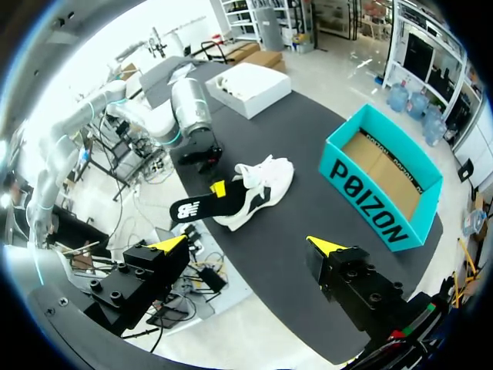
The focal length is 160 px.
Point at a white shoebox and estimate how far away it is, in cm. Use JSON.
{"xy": [249, 88], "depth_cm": 66.4}
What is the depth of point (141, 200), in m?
1.647
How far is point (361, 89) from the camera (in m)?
1.698
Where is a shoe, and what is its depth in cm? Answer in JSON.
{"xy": [267, 180], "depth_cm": 45.7}
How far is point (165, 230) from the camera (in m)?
1.175
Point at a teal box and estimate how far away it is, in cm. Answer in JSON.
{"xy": [341, 169], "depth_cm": 39.7}
